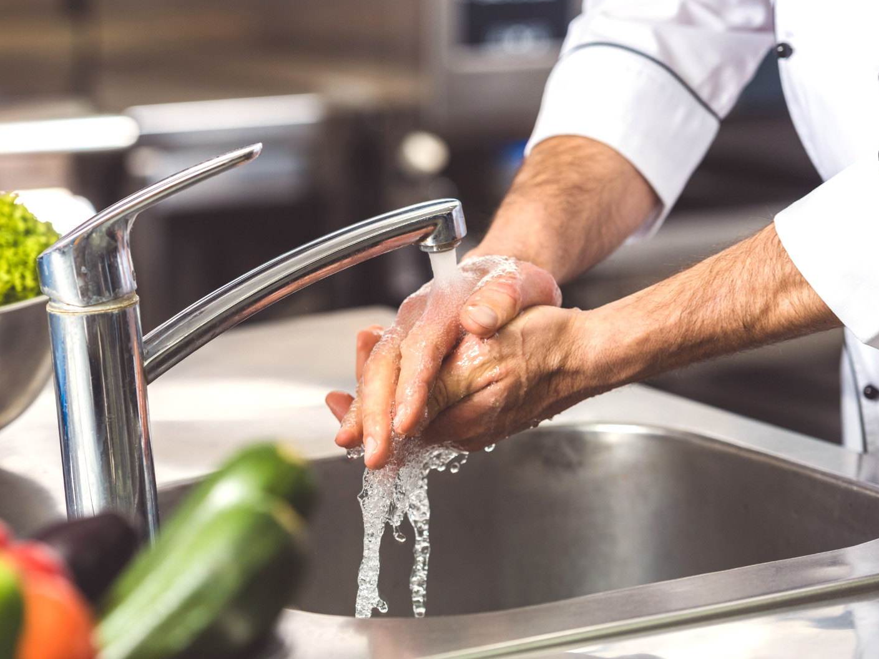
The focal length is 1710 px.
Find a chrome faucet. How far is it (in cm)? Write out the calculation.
Position in the image: (135, 359)
Edges: (59, 410), (454, 201)
Span in the image = √((454 - 59)² + (410 - 201)²) = 447 px
Actual span ≈ 26.2 cm
Distance from the camera = focal length · actual span / span in the image = 1710 · 26.2 / 447 = 100.2 cm
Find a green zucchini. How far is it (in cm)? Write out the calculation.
Position in the image: (223, 493)
Edges: (101, 606), (300, 455)
Span in the image = √((300 - 101)² + (606 - 455)²) = 250 px
Actual span ≈ 10.9 cm
Distance from the camera = focal length · actual span / span in the image = 1710 · 10.9 / 250 = 74.6 cm
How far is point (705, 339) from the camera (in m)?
1.19
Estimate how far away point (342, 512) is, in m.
1.35
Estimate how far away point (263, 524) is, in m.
0.71
